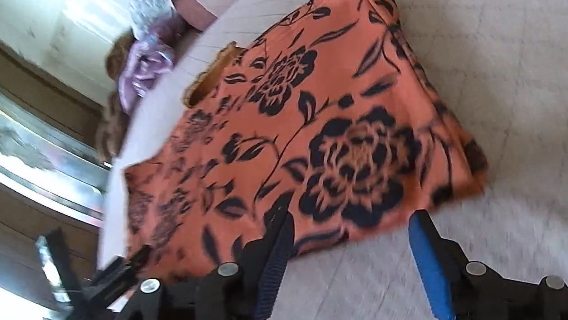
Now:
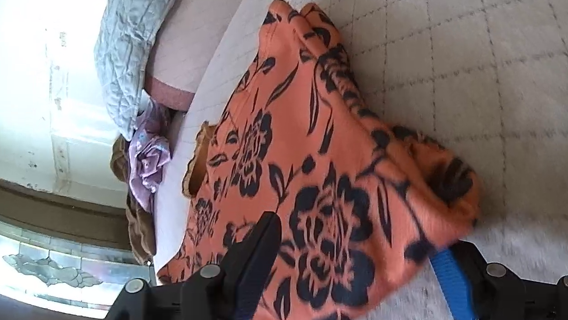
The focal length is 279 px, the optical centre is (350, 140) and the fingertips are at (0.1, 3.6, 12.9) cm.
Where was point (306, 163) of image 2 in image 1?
[344, 99]
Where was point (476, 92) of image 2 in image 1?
[497, 95]
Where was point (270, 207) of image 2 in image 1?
[293, 127]
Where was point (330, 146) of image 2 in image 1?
[380, 94]
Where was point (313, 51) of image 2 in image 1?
[384, 17]
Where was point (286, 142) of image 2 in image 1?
[327, 78]
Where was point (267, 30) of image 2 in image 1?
out of view
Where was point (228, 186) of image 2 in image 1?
[243, 102]
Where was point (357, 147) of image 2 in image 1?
[415, 106]
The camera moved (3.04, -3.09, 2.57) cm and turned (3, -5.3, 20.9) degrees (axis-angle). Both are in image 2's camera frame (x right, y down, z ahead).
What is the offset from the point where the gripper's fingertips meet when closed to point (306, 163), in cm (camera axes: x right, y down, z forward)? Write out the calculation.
Match in image 1: (344, 99)
Lens distortion: small
Without the rotation = (344, 99) rotated by (-3, 5.3, -20.9) degrees = (358, 114)
Shift in x = 358 - 306 = 52 px
Pixels from centre = 358 - 350 = 8 px
Depth = (focal length × move right - pixels from centre × move ahead) / shift = (279 × 3.04 - 8 × 2.57) / 52 = (848.16 - 20.56) / 52 = 827.6 / 52 = 15.9 cm
Right of the camera = (x - centre x) × depth / focal length = (306 - 350) × 15.9 / 279 = -2.5 cm
Down from the camera = (y - centre y) × depth / focal length = (163 - 140) × 15.9 / 279 = 1.3 cm
Offset = (right, down, depth) - fingertips = (-2.5, 1.3, 15.9) - (0.1, 3.6, 12.9) = (-2.6, -2.3, 3.0) cm
Between the fingers? no
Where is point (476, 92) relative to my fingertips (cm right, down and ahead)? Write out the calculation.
Match in image 1: (497, 95)
Lens distortion: too large to triangulate
Depth by eye ≈ 12.4 cm
Right of the camera ≈ 6.1 cm
Down from the camera ≈ -2.3 cm
Offset = (right, down, depth) - fingertips = (6.1, -2.3, 12.4) - (0.1, 3.6, 12.9) = (6.0, -5.9, -0.5) cm
Between the fingers? no
